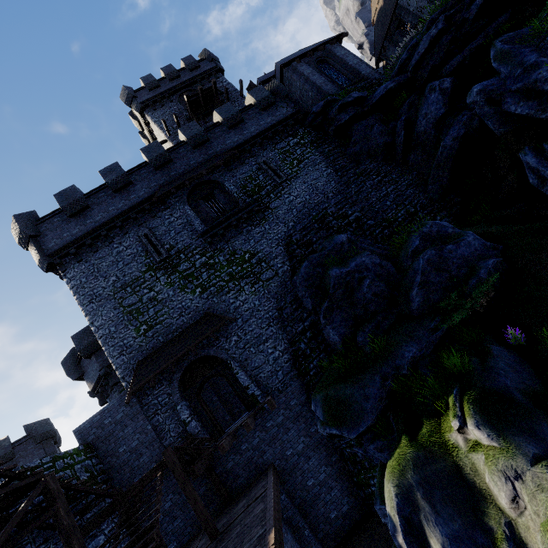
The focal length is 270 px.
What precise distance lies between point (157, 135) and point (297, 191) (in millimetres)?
21297

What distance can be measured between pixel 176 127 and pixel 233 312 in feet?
74.0

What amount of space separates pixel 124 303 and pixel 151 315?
1743 millimetres

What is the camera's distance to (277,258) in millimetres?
16578

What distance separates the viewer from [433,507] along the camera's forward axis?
20.2ft

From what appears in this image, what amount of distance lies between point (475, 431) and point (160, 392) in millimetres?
13000

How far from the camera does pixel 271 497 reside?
29.4 feet

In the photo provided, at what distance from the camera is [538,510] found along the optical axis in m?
5.19

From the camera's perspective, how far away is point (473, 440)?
650 cm

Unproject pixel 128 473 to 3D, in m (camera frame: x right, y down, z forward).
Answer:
(-6.61, 9.07, 12.48)

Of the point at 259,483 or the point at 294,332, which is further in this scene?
the point at 294,332

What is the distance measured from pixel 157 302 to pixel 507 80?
64.9 feet

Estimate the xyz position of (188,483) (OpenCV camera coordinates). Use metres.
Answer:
(-3.01, 7.40, 9.69)

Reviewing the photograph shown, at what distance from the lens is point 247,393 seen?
14562 mm

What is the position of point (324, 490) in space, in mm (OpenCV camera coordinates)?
(2291, 9721, 12320)

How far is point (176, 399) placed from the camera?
13602 mm

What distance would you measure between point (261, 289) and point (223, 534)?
33.9 feet

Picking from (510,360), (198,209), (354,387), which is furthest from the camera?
(198,209)

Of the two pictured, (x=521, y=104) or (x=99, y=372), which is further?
(x=99, y=372)

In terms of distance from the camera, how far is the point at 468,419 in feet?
21.6

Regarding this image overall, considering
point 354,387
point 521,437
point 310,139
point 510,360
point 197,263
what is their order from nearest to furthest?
point 521,437
point 510,360
point 354,387
point 197,263
point 310,139

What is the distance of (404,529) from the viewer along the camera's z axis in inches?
244

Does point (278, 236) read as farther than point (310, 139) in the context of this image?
No
